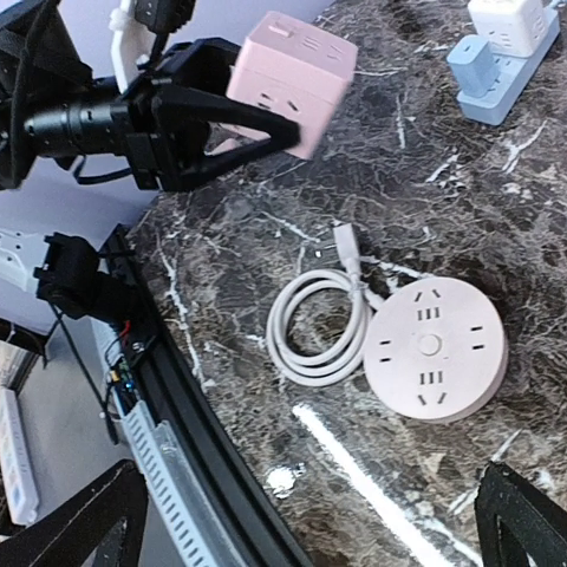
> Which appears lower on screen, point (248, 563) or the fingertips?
Point (248, 563) is lower in the picture.
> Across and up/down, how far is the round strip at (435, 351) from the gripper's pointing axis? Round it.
The gripper should go 8 centimeters right and 6 centimeters down.
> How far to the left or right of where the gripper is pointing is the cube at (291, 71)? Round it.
Left 1 centimeter.
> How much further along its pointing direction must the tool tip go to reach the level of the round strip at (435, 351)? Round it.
Around 15 centimeters.
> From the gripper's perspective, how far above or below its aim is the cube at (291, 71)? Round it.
Up 10 centimeters.
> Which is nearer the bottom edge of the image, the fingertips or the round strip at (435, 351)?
The fingertips are nearer the bottom of the image than the round strip at (435, 351).
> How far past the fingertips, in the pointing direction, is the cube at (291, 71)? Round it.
Around 16 centimeters.
